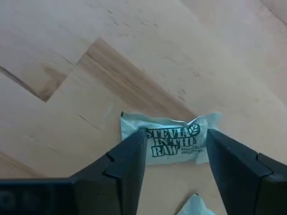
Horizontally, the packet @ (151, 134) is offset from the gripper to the left.
